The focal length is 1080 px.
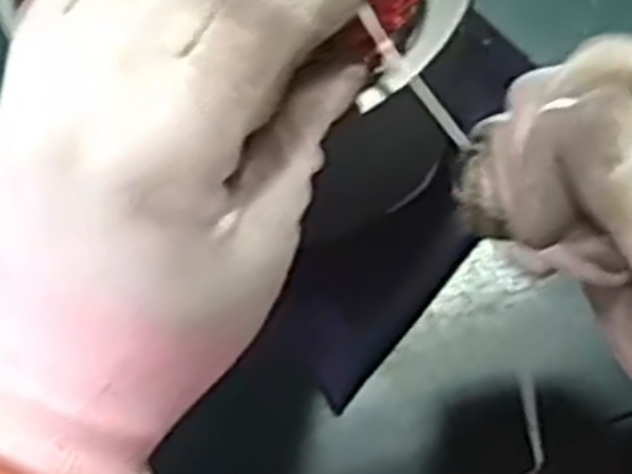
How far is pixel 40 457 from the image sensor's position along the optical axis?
28.7cm

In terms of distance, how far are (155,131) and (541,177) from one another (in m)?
0.09

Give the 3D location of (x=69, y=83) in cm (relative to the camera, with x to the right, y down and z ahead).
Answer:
(-6.1, -3.8, 27.2)

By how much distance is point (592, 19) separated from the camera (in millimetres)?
503

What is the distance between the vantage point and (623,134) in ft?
0.74

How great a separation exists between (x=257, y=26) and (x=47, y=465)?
123mm

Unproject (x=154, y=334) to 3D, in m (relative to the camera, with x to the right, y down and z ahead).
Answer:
(-0.040, 0.024, 0.278)

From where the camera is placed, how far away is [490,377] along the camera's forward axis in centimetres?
44.9

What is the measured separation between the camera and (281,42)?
26.6cm

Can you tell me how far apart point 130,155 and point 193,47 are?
0.03m

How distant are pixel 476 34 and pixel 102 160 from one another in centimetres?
25.2

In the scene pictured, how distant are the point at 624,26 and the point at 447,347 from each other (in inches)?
7.10

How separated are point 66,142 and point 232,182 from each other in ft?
0.15

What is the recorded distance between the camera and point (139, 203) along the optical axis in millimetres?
260

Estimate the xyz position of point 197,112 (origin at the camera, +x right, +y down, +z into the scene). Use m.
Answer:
(-0.028, -0.030, 0.259)

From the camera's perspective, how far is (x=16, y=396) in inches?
11.56

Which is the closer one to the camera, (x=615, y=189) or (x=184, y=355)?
(x=615, y=189)

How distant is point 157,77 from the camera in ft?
0.86

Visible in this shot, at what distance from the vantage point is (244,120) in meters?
0.26
